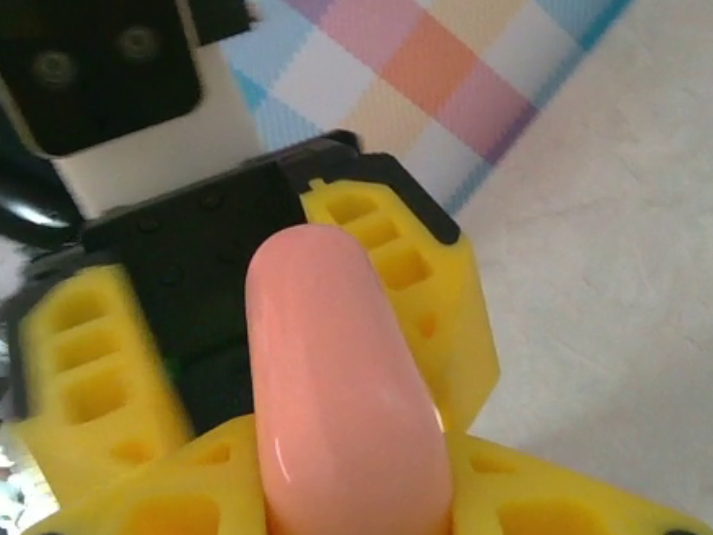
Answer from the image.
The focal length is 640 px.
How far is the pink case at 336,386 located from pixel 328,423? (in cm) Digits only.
0.5
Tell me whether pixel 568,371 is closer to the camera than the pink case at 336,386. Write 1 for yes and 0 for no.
0
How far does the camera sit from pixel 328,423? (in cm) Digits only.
6.9
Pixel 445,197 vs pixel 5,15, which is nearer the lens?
pixel 5,15
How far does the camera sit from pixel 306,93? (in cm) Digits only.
69.7
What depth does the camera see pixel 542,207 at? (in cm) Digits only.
62.4
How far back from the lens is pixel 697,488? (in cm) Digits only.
38.6
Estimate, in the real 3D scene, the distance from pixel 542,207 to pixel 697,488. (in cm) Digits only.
30.5
